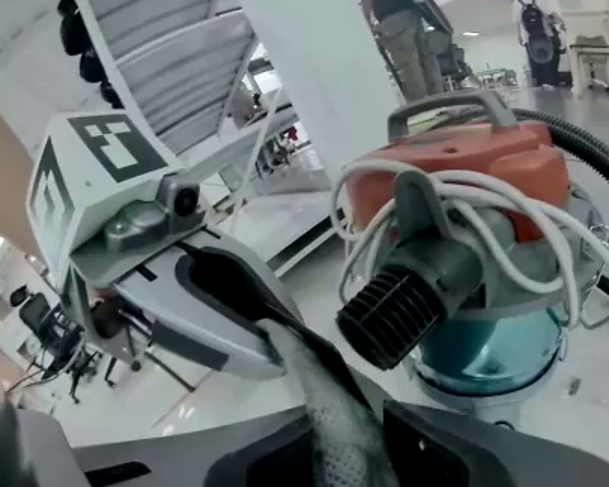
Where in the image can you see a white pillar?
(292,45)

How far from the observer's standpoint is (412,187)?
0.121 metres

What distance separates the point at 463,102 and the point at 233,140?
763 mm

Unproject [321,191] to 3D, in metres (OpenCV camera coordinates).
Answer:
(0.092, -0.308, 1.366)

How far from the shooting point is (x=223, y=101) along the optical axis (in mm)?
1564

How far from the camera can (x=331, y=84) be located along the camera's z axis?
0.599 m

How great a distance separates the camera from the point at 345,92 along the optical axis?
0.618 meters

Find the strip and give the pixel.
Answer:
(321, 376)

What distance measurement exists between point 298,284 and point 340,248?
0.822ft

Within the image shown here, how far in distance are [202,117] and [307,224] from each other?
1.349 metres

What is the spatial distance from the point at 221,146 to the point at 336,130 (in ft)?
1.243

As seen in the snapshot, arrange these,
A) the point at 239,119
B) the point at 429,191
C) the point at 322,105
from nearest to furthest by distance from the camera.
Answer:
1. the point at 429,191
2. the point at 322,105
3. the point at 239,119

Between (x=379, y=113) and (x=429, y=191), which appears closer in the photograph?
(x=429, y=191)

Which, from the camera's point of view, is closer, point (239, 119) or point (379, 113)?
point (379, 113)

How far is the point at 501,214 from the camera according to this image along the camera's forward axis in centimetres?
11.2

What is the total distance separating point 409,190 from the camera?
4.82 inches

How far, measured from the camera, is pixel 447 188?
0.384ft

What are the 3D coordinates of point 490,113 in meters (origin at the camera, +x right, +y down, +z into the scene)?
(0.143, -0.118, 0.142)

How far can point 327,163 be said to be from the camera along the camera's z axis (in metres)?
0.795
